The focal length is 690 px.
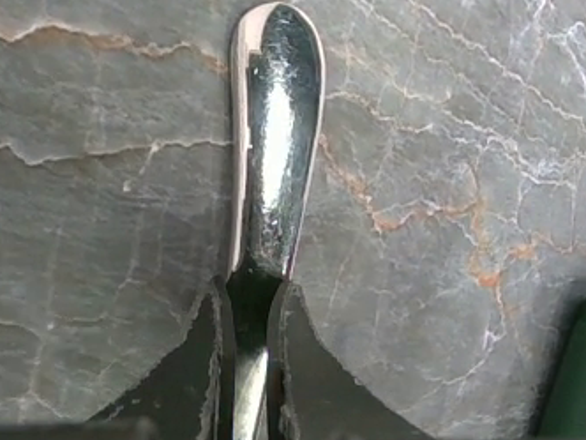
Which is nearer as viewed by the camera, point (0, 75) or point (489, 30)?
point (0, 75)

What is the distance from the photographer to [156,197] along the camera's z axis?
0.140 m

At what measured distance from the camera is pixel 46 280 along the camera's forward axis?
0.130m

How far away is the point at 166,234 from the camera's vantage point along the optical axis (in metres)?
0.143

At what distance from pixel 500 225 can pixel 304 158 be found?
78 mm

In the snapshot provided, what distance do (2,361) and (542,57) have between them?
6.45 inches

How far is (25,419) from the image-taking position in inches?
5.26

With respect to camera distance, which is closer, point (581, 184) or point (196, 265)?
point (196, 265)

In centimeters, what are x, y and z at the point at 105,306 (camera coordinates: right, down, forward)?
(-3.8, 1.7, 13.9)

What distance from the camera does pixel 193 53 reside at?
138 millimetres

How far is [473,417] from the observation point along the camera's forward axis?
22.0 cm

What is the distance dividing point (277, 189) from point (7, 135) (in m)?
0.059

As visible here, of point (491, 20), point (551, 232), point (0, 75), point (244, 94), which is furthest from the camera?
point (551, 232)

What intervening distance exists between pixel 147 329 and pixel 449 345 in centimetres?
9.8

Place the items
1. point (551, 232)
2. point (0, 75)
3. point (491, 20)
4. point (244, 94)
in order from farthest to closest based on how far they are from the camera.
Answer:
point (551, 232), point (491, 20), point (244, 94), point (0, 75)

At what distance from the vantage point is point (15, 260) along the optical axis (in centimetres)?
12.6

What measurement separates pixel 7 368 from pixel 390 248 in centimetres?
9.8

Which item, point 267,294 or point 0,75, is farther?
point 267,294

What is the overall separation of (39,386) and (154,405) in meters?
0.058

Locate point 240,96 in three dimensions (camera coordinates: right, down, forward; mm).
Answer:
(-11, -26, 145)

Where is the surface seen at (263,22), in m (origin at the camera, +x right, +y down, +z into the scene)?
(-0.006, -0.041, 0.144)

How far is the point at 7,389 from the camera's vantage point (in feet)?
0.427

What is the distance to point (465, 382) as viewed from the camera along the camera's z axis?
8.40 inches
